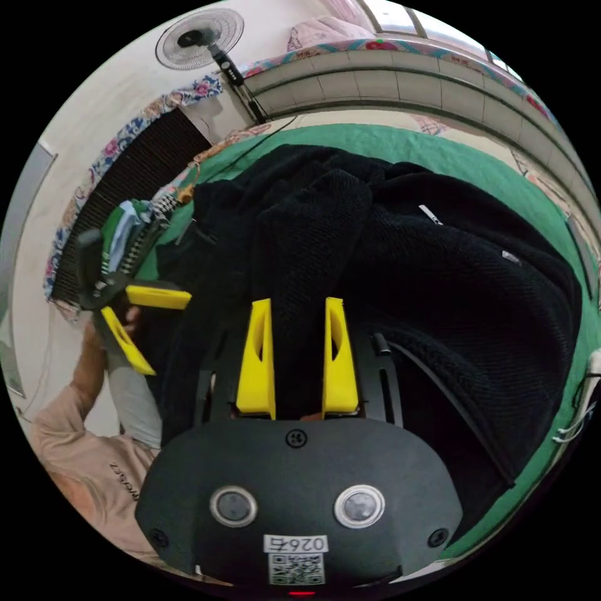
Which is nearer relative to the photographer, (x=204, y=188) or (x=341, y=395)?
(x=341, y=395)

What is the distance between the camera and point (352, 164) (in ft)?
0.65

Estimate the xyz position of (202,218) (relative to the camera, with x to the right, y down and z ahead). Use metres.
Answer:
(-0.203, -0.174, 0.298)

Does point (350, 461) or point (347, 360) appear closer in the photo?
point (350, 461)

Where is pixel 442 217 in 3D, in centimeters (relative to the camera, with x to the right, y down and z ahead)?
(16.8, -10.5, 15.6)

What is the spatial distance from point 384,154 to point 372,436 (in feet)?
1.36

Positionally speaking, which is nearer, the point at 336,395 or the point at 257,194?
the point at 336,395

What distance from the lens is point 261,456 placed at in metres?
0.04

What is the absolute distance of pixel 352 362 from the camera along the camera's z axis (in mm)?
76

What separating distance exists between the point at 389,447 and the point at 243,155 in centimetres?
73.2

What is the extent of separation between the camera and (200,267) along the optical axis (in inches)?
10.51

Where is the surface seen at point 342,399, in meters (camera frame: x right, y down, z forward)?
(0.016, 0.037, 0.062)

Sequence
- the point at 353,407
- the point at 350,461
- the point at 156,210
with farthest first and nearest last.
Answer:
1. the point at 156,210
2. the point at 353,407
3. the point at 350,461

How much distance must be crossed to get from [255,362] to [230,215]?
29.7cm

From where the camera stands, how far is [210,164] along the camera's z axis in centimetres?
55.9

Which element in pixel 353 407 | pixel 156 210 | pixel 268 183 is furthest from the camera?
pixel 156 210

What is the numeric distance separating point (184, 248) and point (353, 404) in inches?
15.53

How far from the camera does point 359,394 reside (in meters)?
0.06

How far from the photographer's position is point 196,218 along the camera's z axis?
30.8 cm

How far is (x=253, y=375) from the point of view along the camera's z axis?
70mm

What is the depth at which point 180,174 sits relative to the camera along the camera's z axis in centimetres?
73.6

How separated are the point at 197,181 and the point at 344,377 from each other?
2.822ft
